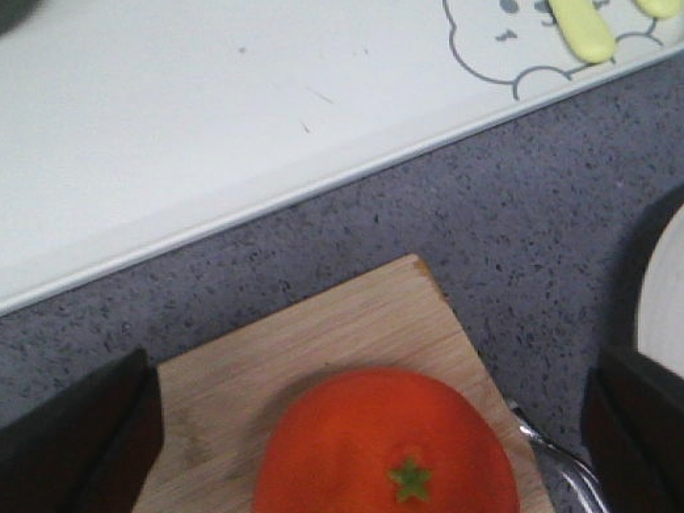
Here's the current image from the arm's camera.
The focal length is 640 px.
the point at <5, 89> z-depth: 26.2 centimeters.
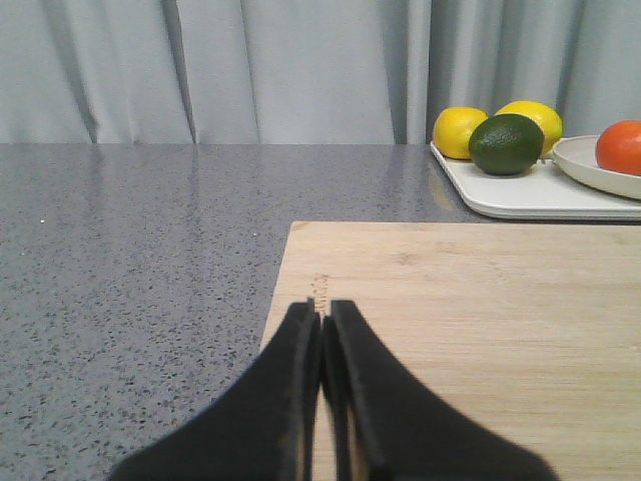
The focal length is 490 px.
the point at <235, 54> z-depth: 63.7 centimeters.
